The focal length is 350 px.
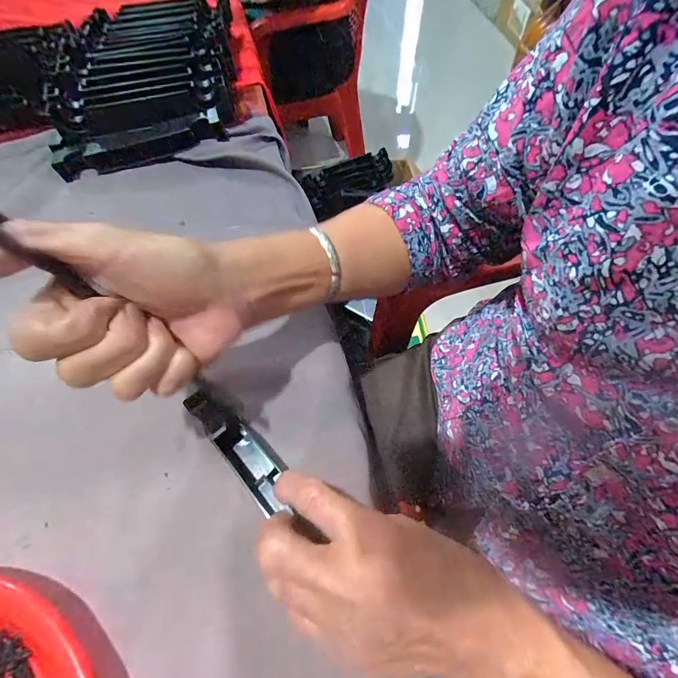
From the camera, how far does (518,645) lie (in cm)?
16.3

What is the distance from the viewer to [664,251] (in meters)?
0.160

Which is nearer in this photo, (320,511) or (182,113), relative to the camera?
(320,511)

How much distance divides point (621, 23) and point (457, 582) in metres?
0.272

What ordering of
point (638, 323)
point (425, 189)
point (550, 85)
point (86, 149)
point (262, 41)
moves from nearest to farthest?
point (638, 323)
point (550, 85)
point (425, 189)
point (86, 149)
point (262, 41)

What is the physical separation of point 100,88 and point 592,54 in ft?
1.583

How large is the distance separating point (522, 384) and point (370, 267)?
0.143 m

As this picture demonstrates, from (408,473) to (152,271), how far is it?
290 mm

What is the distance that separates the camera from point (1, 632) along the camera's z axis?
0.696 feet

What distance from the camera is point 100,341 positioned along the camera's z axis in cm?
16.9

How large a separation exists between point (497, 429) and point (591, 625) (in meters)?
0.141

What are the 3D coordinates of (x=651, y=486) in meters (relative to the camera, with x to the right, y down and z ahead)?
(0.156, 0.074, 0.177)

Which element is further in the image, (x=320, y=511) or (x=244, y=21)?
(x=244, y=21)

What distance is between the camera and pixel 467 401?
31.5cm

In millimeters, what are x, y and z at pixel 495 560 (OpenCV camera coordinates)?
(121, 172, 275)

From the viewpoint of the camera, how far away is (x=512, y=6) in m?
1.731

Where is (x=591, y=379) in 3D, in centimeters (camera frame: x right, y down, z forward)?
(14.7, 2.4, 20.6)

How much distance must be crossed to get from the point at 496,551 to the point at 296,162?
137.9cm

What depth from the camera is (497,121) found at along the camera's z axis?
231 millimetres

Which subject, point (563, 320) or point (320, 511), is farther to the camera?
point (563, 320)

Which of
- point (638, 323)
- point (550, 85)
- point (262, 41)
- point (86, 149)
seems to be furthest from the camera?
point (262, 41)

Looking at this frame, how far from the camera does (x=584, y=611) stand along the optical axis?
0.809ft

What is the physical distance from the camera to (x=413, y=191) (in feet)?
0.996
